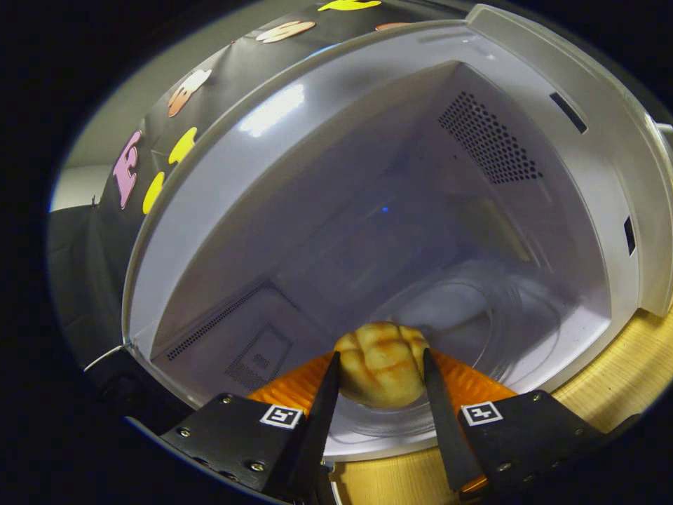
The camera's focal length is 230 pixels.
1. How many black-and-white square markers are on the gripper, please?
Two
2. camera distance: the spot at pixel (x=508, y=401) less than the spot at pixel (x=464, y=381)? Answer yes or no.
Yes
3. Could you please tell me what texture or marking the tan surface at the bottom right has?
Wood grain
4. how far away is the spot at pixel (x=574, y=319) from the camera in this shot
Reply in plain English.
As far as I can tell, the spot at pixel (x=574, y=319) is 6.8cm from the camera.
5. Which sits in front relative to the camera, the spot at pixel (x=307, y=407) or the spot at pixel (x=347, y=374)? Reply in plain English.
When the spot at pixel (x=307, y=407) and the spot at pixel (x=347, y=374) are compared by distance to the camera, the closer is the spot at pixel (x=307, y=407).
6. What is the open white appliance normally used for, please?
Heating food
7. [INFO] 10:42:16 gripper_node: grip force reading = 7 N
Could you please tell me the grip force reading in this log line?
7 N
